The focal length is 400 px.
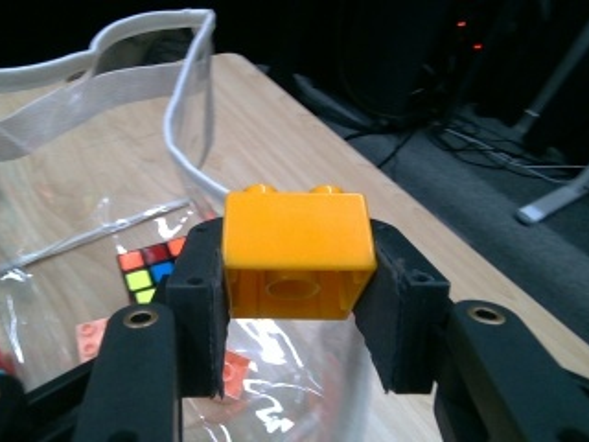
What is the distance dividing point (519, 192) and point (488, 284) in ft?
4.763

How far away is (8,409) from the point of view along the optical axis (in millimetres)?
47

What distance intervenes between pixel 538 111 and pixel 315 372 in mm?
2051

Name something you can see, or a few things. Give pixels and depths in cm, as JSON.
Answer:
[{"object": "orange brick", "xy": [297, 249], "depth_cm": 8.3}]

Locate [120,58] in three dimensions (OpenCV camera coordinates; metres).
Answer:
(-0.110, -0.103, 0.242)

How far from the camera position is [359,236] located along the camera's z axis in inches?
3.40

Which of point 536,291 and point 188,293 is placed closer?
point 188,293

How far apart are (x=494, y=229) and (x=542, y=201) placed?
0.273 m

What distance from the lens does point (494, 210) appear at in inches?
61.91

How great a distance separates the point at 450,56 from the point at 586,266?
37.49 inches

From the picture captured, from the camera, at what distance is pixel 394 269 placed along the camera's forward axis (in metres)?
0.078

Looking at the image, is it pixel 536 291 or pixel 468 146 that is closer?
pixel 536 291

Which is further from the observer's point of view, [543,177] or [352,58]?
[543,177]

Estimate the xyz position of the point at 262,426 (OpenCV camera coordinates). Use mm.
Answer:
(-23, 146, 282)

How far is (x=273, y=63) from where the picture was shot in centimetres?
168.0

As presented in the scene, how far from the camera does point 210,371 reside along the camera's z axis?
0.073 meters

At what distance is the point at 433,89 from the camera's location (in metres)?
1.788

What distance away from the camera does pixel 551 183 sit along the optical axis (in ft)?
5.832
